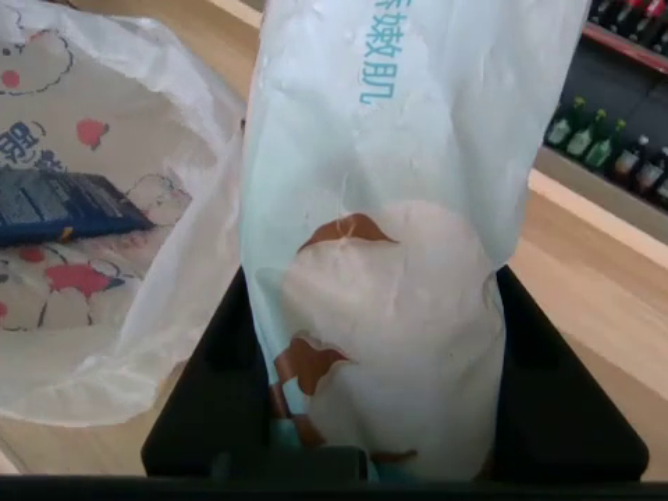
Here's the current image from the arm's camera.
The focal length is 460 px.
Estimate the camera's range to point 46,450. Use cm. 25.8 cm.
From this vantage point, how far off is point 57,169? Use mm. 418 mm.
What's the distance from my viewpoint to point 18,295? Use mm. 316 mm.
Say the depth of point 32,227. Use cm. 34.3 cm.
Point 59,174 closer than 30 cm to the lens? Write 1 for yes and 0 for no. 0
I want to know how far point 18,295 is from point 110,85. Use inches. 8.0 in.
